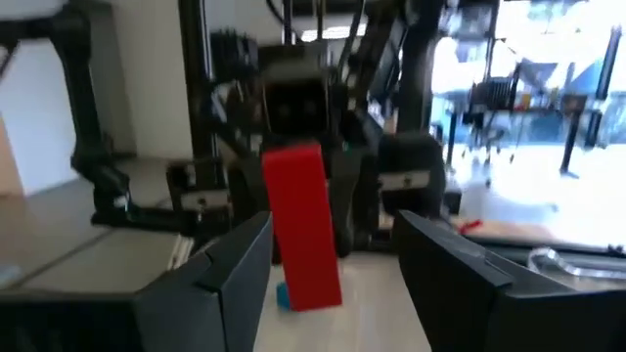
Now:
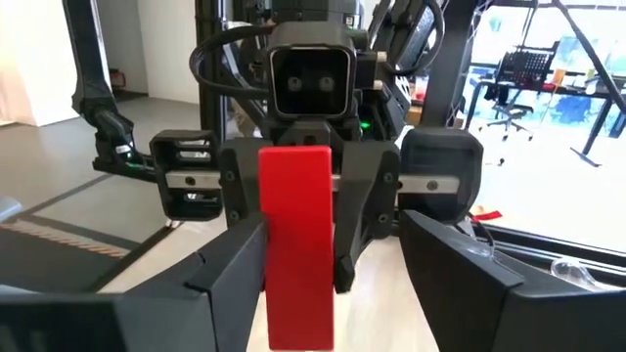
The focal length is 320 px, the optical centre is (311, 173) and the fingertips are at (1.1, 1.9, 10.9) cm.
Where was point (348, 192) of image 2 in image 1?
[338, 186]
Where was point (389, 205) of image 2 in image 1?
[374, 198]
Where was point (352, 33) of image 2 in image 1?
[326, 68]
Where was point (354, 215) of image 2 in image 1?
[345, 202]
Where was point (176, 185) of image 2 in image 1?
[190, 206]
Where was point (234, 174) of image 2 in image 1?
[242, 184]
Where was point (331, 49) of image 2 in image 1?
[310, 80]
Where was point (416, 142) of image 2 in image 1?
[389, 146]
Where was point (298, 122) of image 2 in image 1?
[290, 140]
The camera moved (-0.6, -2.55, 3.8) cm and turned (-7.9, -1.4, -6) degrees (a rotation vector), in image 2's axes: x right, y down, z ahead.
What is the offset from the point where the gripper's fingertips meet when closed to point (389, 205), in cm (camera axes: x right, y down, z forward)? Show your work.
Match in image 1: (374, 198)
Lens distortion: small
With the camera's turn undone = (374, 198) rotated by (7.9, 1.4, 6) degrees = (381, 161)
Parallax in y = 161 - 205 = -44 px
Pixels from centre = 161 - 173 = -12 px
Depth = (focal length * move down - pixels from centre * move ahead) / parallax = (320 * (-2.55) - (-12) * 3.8) / (-44) = (-816 - (-45.6)) / (-44) = -770.4 / (-44) = 17.5 cm
Right of the camera = (x - centre x) * depth / focal length = (389 - 311) * 17.5 / 320 = 4.3 cm
Down from the camera = (y - centre y) * depth / focal length = (205 - 173) * 17.5 / 320 = 1.8 cm
Offset = (right, down, depth) - fingertips = (4.3, 1.8, 17.5) - (1.1, 1.9, 10.9) = (3.2, -0.1, 6.6) cm
Would closing now pinch that exact spot? no
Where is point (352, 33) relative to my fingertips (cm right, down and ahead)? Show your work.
Match in image 1: (326, 68)
Lens distortion: small
With the camera's turn undone = (326, 68) rotated by (7.9, 1.4, 6) degrees = (349, 19)
Parallax in y = 19 - 33 = -14 px
Pixels from centre = 19 - 173 = -154 px
Depth = (focal length * move down - pixels from centre * move ahead) / parallax = (320 * (-2.55) - (-154) * 3.8) / (-14) = (-816 - (-585.2)) / (-14) = -230.8 / (-14) = 16.5 cm
Right of the camera = (x - centre x) * depth / focal length = (352 - 311) * 16.5 / 320 = 2.1 cm
Down from the camera = (y - centre y) * depth / focal length = (33 - 173) * 16.5 / 320 = -7.2 cm
Offset = (right, down, depth) - fingertips = (2.1, -7.2, 16.5) - (1.1, 1.9, 10.9) = (1.0, -9.1, 5.6) cm
Would closing now pinch that exact spot? no
